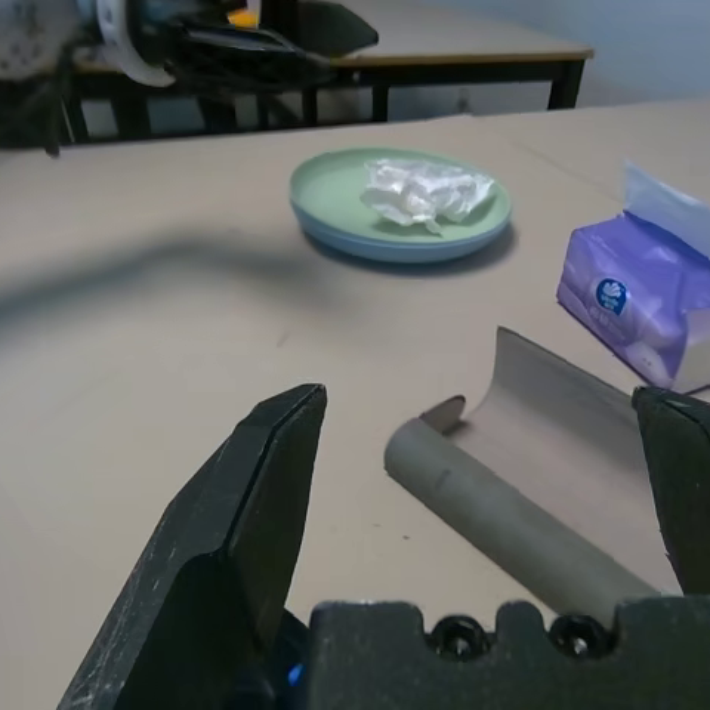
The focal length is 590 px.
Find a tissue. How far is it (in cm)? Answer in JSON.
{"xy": [410, 191], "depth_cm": 47.4}
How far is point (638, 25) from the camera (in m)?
1.761
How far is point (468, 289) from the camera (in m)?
0.435
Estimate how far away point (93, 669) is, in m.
0.063
